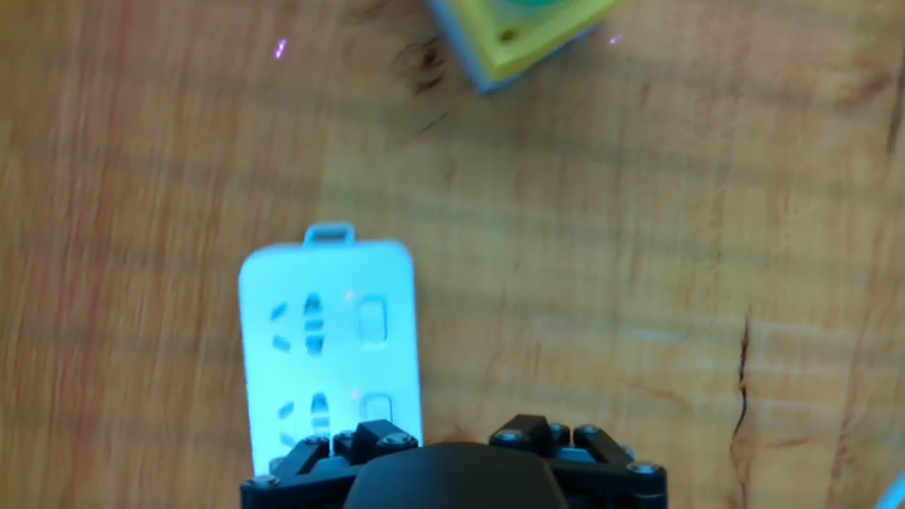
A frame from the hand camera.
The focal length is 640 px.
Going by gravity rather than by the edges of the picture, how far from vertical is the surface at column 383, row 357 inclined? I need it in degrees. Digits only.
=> 87
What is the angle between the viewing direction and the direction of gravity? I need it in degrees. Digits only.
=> 5
